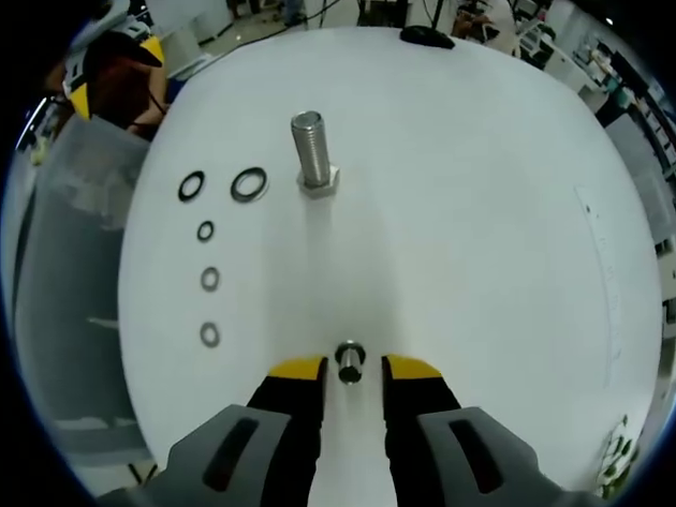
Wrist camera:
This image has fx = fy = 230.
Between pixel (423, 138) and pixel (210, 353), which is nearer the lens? pixel (210, 353)
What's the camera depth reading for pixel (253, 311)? 14.8 centimeters
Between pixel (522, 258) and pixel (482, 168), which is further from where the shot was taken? pixel (482, 168)
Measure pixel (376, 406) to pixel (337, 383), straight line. 3.1 centimeters
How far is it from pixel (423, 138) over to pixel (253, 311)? 20.7 centimeters
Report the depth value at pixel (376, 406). 12.5 centimeters
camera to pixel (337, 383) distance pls 13.1 centimeters
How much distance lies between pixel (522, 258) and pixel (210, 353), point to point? 26.1 centimeters
